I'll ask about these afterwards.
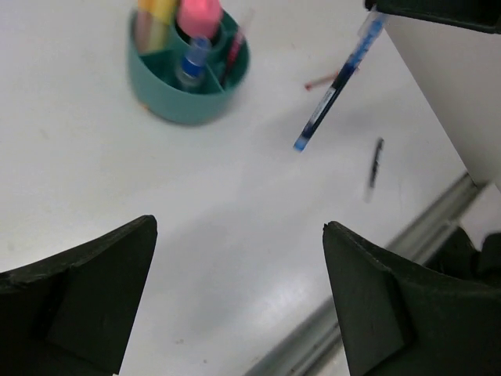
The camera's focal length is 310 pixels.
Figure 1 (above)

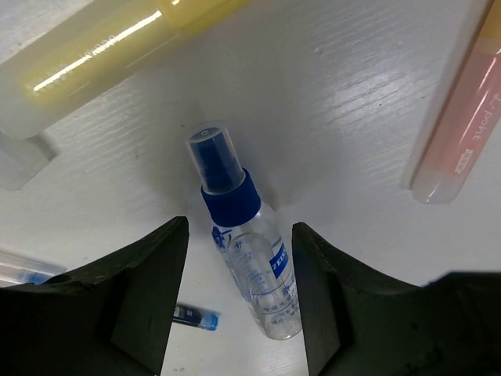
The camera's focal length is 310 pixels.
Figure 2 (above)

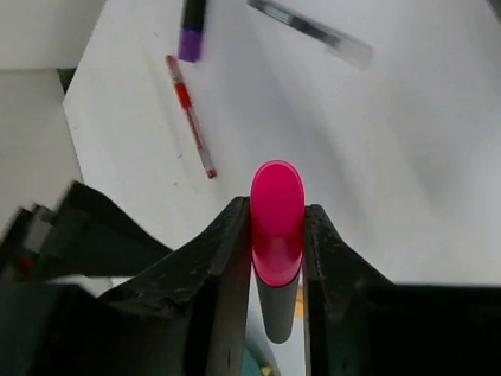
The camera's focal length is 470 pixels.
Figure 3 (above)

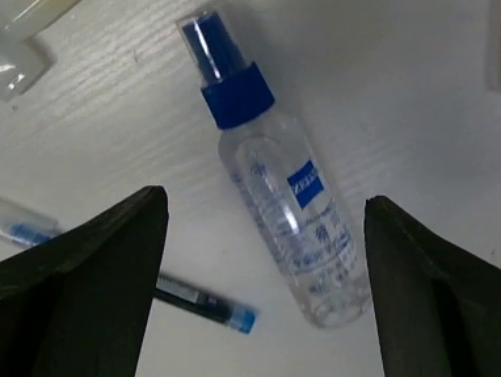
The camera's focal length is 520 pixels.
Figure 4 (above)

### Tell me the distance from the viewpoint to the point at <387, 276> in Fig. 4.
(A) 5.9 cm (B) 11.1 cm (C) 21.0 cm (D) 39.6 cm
(B)

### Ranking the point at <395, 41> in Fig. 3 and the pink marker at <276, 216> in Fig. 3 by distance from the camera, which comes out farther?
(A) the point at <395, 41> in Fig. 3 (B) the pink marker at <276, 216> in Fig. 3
(A)

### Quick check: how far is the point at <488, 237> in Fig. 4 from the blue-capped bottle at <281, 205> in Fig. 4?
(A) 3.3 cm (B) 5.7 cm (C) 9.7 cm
(C)

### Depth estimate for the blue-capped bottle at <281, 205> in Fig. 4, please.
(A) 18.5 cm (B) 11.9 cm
(A)

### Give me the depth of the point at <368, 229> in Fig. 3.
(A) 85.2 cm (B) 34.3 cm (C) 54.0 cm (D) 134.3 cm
(B)

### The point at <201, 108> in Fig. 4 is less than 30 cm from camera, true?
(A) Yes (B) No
(A)

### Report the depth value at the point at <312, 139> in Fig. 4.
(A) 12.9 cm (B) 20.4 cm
(B)

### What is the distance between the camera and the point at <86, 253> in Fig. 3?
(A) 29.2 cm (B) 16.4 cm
(A)

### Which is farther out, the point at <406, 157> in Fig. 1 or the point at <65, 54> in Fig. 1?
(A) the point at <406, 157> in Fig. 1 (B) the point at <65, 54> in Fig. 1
(A)

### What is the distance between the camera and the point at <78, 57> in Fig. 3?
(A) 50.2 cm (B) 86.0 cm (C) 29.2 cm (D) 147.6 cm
(B)

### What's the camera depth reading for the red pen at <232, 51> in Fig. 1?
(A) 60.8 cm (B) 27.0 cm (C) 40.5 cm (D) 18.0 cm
(C)

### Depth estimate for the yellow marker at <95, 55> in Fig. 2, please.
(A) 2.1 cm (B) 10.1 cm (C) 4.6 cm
(B)

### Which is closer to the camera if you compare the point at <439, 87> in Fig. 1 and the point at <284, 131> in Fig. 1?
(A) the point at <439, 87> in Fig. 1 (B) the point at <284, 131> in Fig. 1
(B)

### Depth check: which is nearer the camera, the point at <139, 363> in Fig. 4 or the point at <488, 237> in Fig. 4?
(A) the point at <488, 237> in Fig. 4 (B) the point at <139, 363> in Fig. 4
(A)

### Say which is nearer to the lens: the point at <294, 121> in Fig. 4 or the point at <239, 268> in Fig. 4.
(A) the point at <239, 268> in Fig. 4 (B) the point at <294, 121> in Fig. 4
(B)

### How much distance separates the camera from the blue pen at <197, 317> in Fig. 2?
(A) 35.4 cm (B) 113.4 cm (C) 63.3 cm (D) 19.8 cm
(D)

